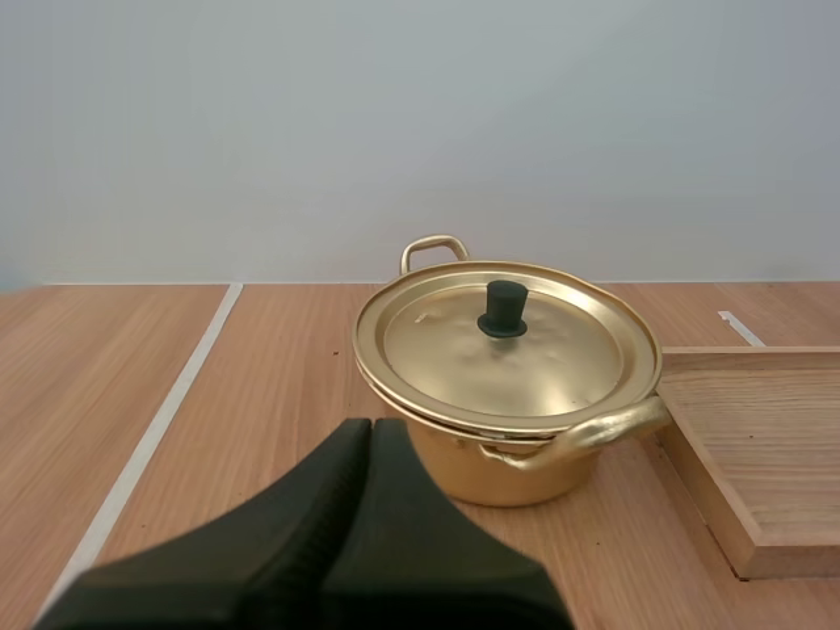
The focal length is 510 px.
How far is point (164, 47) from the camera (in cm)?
38.2
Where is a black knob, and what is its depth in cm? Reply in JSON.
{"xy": [503, 322], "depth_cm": 27.7}
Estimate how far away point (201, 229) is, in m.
0.461
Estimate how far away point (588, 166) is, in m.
0.446
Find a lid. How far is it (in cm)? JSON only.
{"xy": [503, 348], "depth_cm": 26.9}
